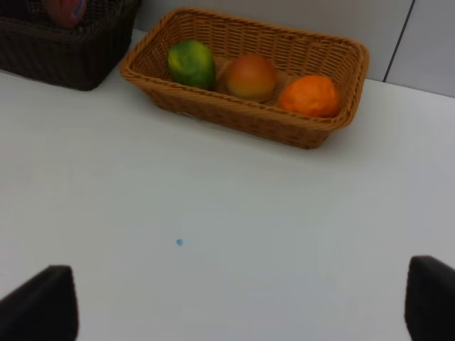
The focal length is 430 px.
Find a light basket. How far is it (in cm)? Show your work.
Position in the image: (242, 109)
Endpoints: (136, 45), (359, 102)
Apparent size = √((359 - 136)² + (102 - 45)²) = 230 px
Physical size ≈ 28.1 cm
Depth = focal length · physical size / apparent size = 430 · 28.1 / 230 = 52.5 cm
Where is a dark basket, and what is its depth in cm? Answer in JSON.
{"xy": [67, 60], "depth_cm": 53.5}
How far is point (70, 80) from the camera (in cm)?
56.7
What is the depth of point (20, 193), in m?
0.464
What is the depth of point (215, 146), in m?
0.530
